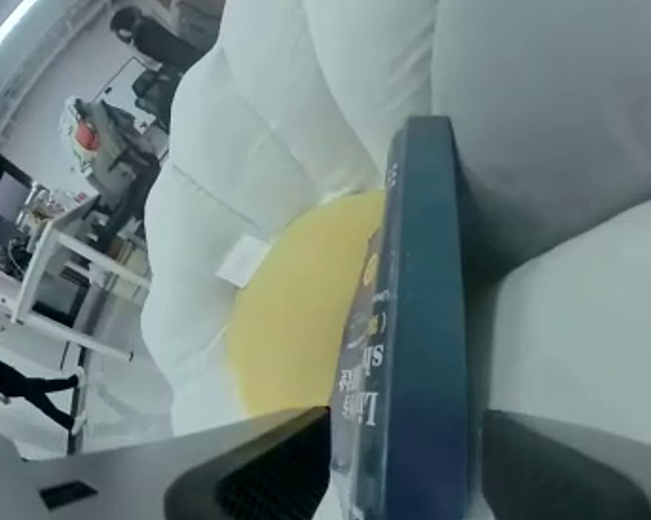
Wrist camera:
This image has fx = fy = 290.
Question: Give the pixel coordinates of the book.
Answer: [412, 272]

Question: How far off is the surface at [407, 471] from whoever took this picture? Use centimeters. Leave out the unit.
Answer: 8.4

Question: What's the z-distance of the surface at [530, 73] from the camera? Use centimeters. Leave out the unit.
Answer: 10.5

